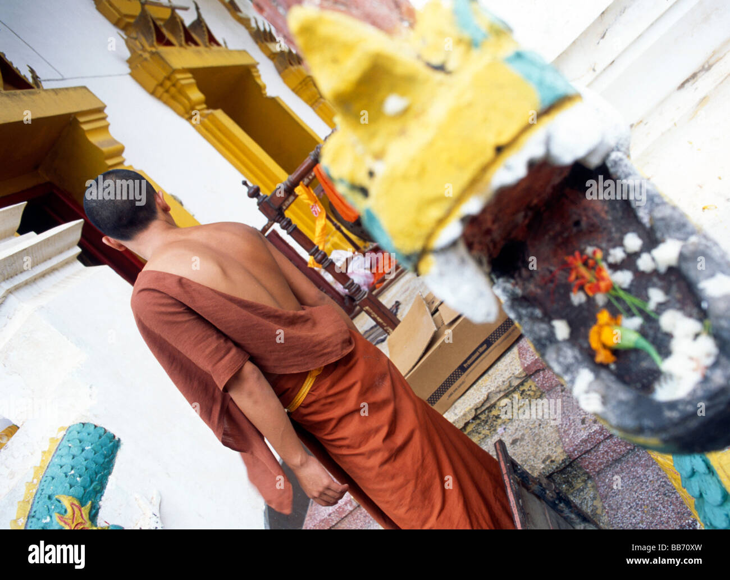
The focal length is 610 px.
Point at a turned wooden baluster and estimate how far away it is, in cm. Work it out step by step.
Position in the image: (311, 248)
Endpoints: (245, 180), (389, 332)
Size in the image = sqrt((389 - 245)^2 + (332 - 180)^2) = 209 px
True size: about 94.2 cm
Distance from the camera = focal length * true size / size in the image = 610 * 94.2 / 209 = 274.9 cm
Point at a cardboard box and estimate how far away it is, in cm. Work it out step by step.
Position in the image: (446, 350)
Endpoints: (391, 358), (519, 335)
Size in the image = sqrt((519 - 391)^2 + (358 - 335)^2) = 130 px
True size: about 49.5 cm
Distance from the camera = focal length * true size / size in the image = 610 * 49.5 / 130 = 232.3 cm
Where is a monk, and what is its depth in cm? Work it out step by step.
Position in the image: (291, 374)
Endpoints: (87, 195), (513, 526)
Size in the image = sqrt((513 - 87)^2 + (526 - 195)^2) = 539 px
True size: about 133.5 cm
Distance from the camera = focal length * true size / size in the image = 610 * 133.5 / 539 = 151.1 cm
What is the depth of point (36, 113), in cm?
263.7
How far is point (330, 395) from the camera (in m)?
1.517
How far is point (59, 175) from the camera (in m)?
3.108
